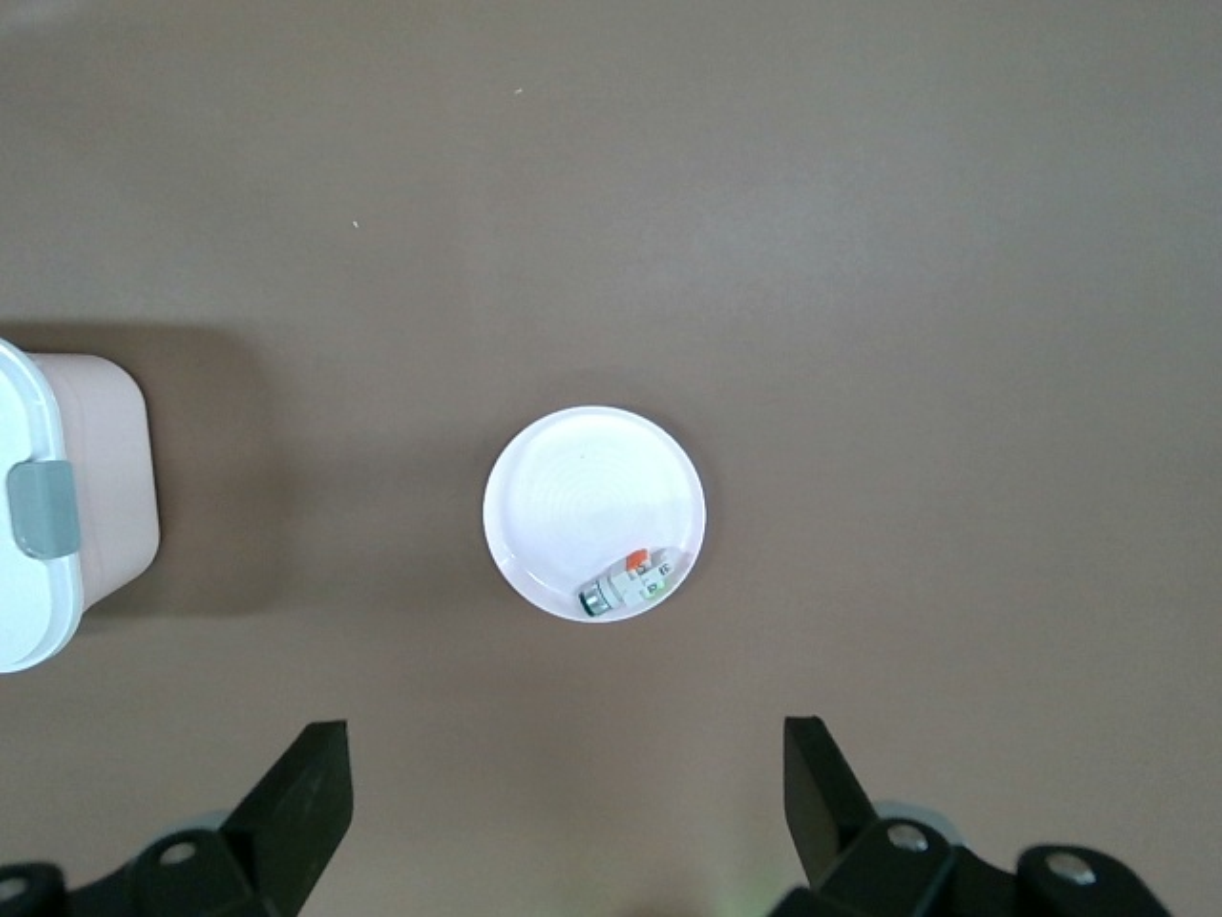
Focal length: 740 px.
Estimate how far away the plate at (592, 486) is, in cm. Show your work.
Actual size ≈ 18.5 cm
Opposite edges: (484, 513), (705, 513)
Size in pixels = 705 − 484 = 221 px
Distance = focal length × actual size / size in pixels = 740 × 18.5 / 221 = 61.9 cm
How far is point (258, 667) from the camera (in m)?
0.667
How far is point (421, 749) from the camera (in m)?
0.676
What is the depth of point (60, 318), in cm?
61.8
